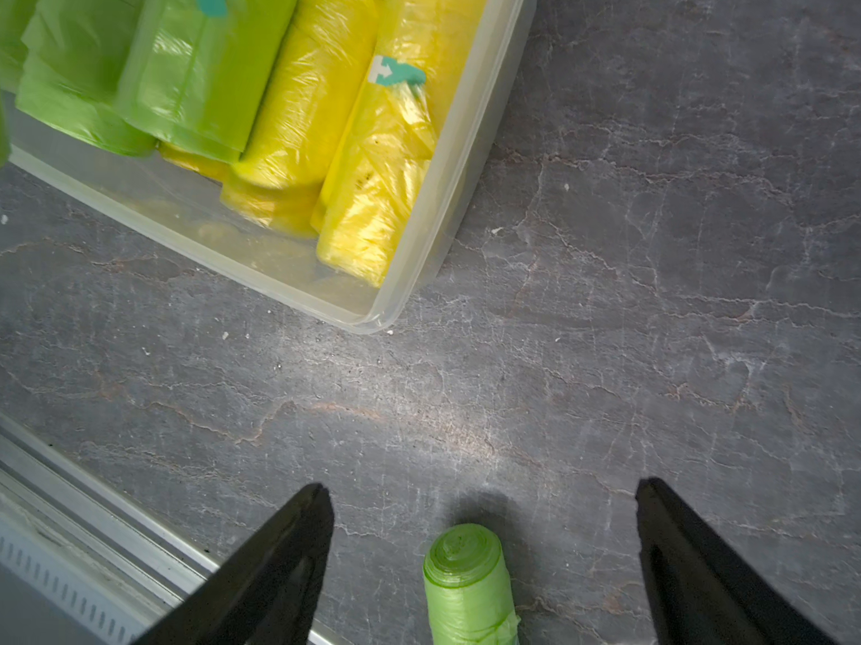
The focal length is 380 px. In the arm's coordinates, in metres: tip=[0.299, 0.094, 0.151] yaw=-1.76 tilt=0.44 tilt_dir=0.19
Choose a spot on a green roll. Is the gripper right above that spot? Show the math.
Green roll: at (467, 578)
Spot straight below the gripper: (521, 370)
Offset right in the image ≈ -0.026 m
Offset up in the image ≈ -0.102 m
Image right, in the arm's axes = (cos(yaw), sin(yaw)) = (cos(-1.76), sin(-1.76)) = (-0.188, -0.982)
Image up, in the arm's axes = (-sin(yaw), cos(yaw)) = (0.982, -0.188)
Move = offset right × image right + offset up × image up = -0.026 × (-0.188, -0.982) + (-0.102) × (0.982, -0.188) = (-0.095, 0.045) m
Target = tip + move = (0.299, 0.094) + (-0.095, 0.045) = (0.204, 0.139) m
Distance to move = √((-0.095)² + 0.045²) = 0.105 m
Lined up (within 0.02 m)? 0.105 ≥ 0.02, so no
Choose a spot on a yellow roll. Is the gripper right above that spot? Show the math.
Yellow roll: at (433, 6)
Spot straight below the gripper: (521, 370)
Offset right in the image ≈ -0.029 m
Offset up in the image ≈ 0.150 m
Image right, in the arm's axes = (cos(yaw), sin(yaw)) = (cos(-1.76), sin(-1.76)) = (-0.188, -0.982)
Image up, in the arm's axes = (-sin(yaw), cos(yaw)) = (0.982, -0.188)
Move = offset right × image right + offset up × image up = -0.029 × (-0.188, -0.982) + 0.150 × (0.982, -0.188) = (0.153, 0.000) m
Target = tip + move = (0.299, 0.094) + (0.153, 0.000) = (0.452, 0.094) m
Distance to move = √(0.153² + 0.000²) = 0.153 m
Lined up (within 0.02 m)? 0.153 ≥ 0.02, so no
